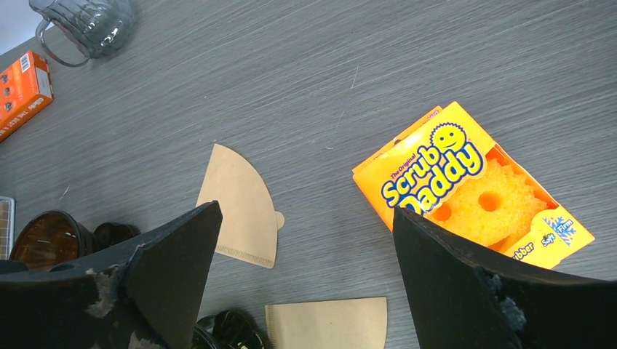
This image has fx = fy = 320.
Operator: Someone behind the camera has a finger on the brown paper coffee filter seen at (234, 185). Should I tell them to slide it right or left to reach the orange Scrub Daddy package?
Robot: right
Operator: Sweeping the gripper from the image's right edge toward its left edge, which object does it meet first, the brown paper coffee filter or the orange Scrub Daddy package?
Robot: the orange Scrub Daddy package
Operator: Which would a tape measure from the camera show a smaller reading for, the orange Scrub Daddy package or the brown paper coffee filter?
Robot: the orange Scrub Daddy package
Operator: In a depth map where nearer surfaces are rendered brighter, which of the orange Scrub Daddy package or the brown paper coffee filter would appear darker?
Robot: the brown paper coffee filter
